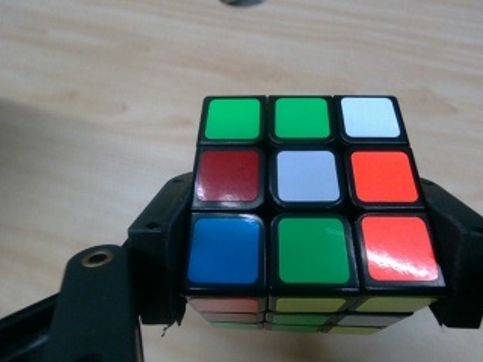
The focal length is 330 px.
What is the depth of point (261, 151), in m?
0.076
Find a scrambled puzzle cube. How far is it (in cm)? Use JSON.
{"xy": [305, 201], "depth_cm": 6.9}
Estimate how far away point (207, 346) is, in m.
0.142
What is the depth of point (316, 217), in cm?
6.8
